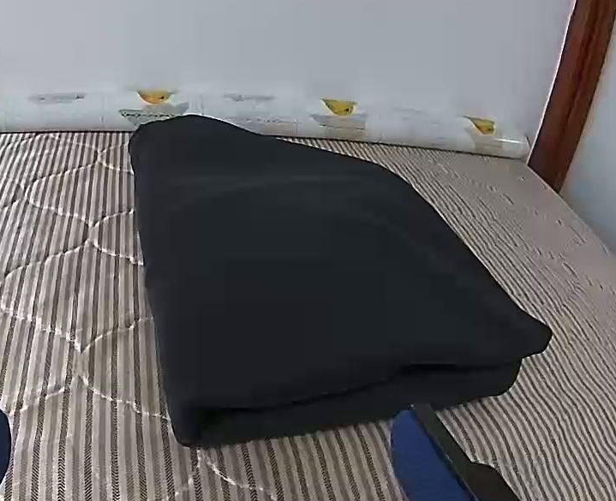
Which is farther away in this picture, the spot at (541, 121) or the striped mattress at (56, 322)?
the spot at (541, 121)
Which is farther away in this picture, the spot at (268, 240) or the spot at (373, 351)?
the spot at (268, 240)
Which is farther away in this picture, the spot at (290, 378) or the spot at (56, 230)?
the spot at (56, 230)
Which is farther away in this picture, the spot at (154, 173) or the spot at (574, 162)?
the spot at (574, 162)
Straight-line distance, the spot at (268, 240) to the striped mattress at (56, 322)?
166 millimeters
